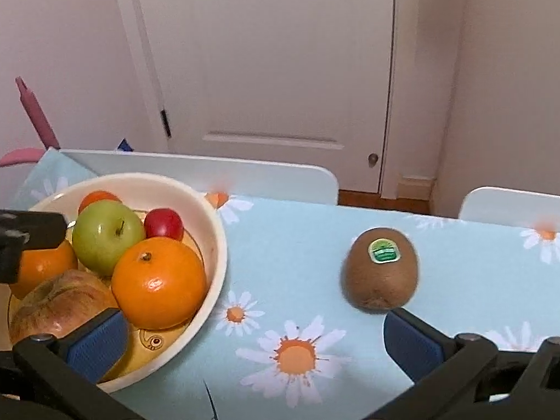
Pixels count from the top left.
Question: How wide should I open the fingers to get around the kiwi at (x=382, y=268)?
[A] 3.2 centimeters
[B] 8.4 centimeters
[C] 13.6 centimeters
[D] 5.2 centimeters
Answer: D

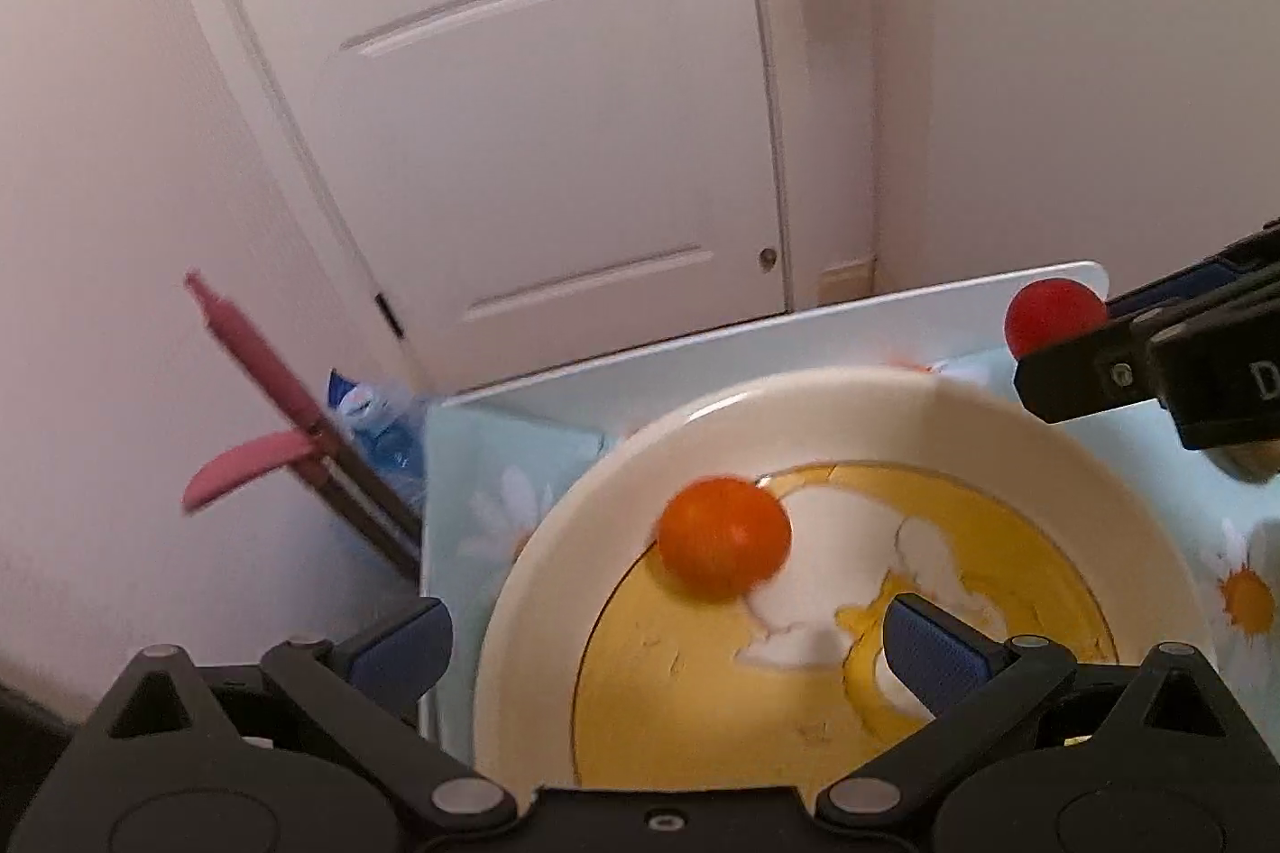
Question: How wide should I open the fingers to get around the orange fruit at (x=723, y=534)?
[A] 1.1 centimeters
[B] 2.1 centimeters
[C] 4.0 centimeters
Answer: C

